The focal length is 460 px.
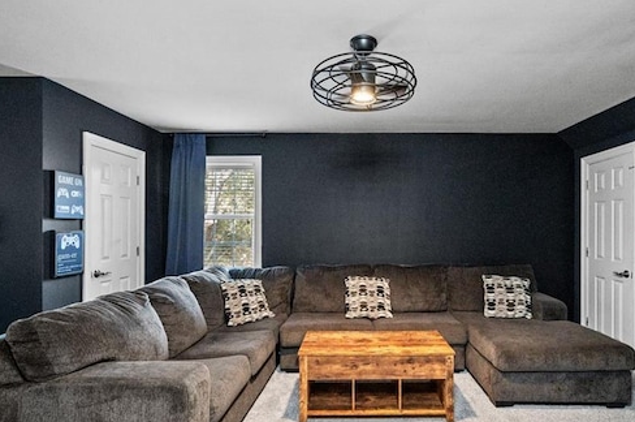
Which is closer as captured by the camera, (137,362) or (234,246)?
(137,362)

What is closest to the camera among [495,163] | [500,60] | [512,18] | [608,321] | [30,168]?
[512,18]

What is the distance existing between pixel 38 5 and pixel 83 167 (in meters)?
1.77

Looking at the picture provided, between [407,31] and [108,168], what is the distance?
9.89ft

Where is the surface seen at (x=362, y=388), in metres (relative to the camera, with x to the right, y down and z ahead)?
(0.33, 1.27, 3.27)

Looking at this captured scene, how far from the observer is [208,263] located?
534 cm

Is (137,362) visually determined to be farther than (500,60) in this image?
No

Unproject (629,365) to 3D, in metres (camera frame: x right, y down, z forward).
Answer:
(2.16, 1.07, 3.03)

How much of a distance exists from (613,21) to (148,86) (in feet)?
10.0

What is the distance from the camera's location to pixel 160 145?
17.4 ft

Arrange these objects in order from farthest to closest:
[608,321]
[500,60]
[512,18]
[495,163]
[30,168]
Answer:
[495,163] > [608,321] > [30,168] > [500,60] > [512,18]

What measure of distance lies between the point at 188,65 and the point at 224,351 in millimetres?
1908

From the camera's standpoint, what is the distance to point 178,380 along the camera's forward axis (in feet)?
6.98

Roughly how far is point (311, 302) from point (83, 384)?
261 centimetres

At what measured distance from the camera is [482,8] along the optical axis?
83.7 inches

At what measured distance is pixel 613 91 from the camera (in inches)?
134

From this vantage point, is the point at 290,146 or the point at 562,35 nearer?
the point at 562,35

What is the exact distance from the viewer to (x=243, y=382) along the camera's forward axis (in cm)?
286

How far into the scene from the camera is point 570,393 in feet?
10.1

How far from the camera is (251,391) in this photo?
316 cm

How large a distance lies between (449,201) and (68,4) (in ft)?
13.0

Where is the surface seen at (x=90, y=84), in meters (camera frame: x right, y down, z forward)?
(-1.67, -0.94, 3.53)

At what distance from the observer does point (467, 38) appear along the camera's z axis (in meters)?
2.47
